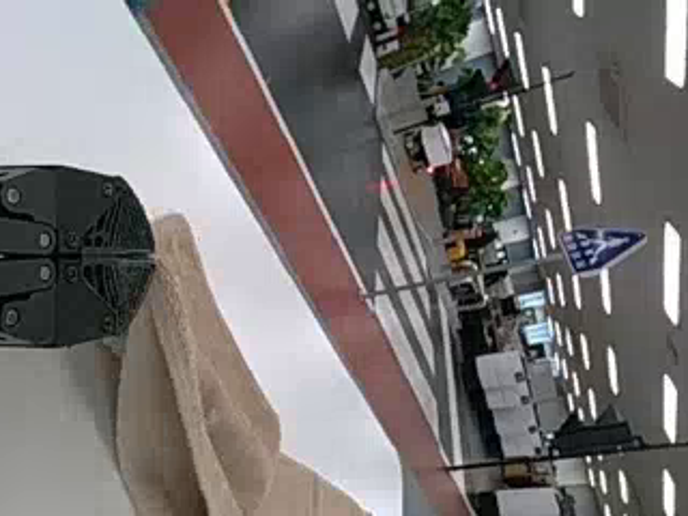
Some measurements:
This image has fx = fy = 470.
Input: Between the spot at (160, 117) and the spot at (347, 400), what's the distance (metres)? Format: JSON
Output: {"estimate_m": 0.516}
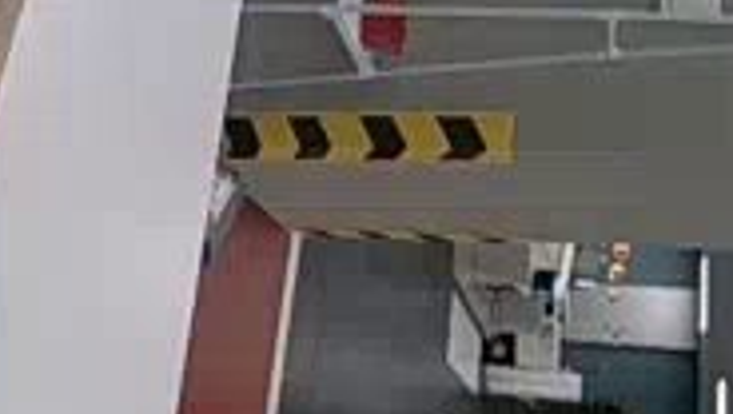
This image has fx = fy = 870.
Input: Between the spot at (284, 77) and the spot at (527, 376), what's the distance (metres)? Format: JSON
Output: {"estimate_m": 7.270}
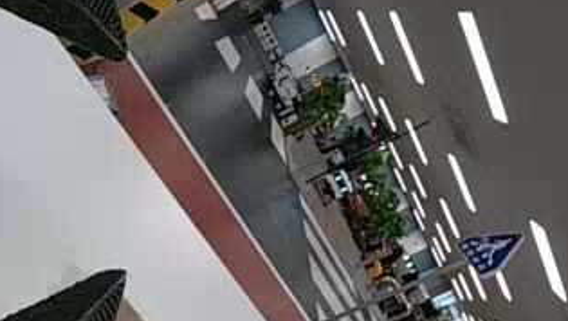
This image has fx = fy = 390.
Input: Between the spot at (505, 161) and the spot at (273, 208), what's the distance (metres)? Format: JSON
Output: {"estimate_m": 2.845}
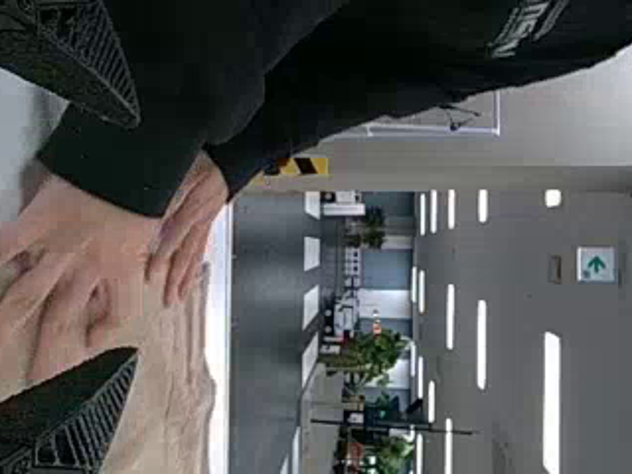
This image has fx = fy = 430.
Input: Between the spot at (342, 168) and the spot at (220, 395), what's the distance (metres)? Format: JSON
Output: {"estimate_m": 1.690}
